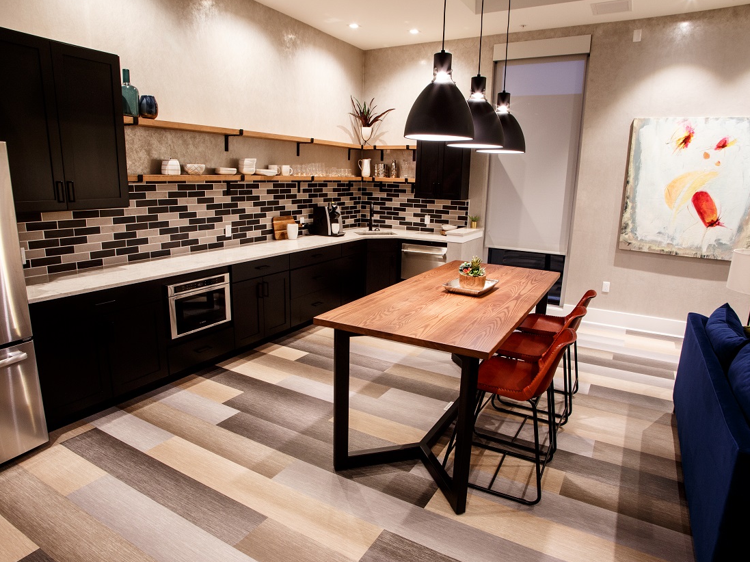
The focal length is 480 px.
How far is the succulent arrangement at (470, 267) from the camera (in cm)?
325.0
